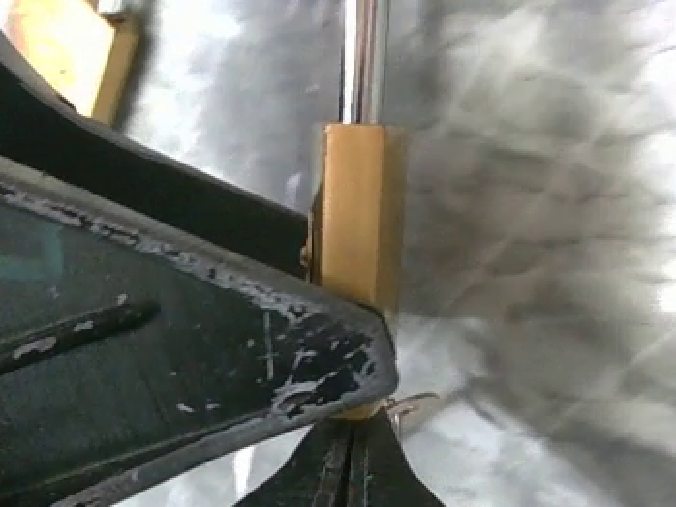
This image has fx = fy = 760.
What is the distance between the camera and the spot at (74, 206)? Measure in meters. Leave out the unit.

0.103

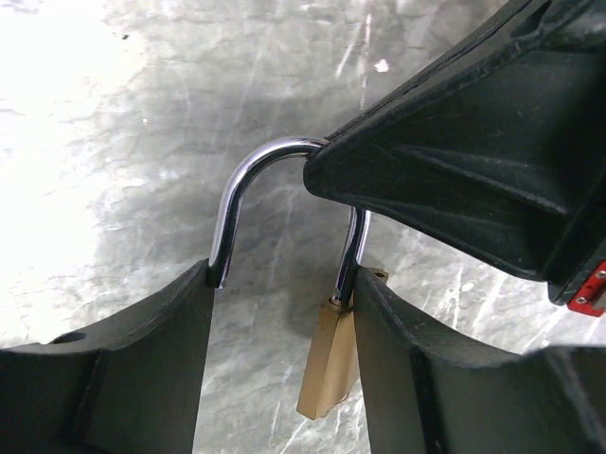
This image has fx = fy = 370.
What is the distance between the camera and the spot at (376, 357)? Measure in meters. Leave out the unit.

0.101

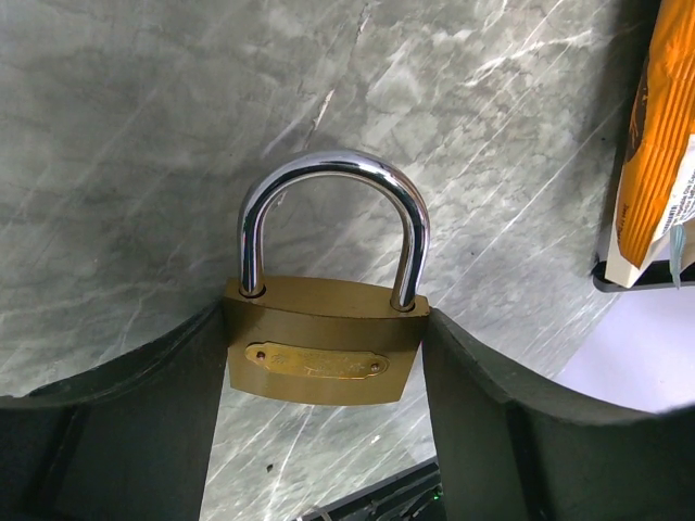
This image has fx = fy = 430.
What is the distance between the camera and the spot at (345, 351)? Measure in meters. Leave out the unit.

0.143

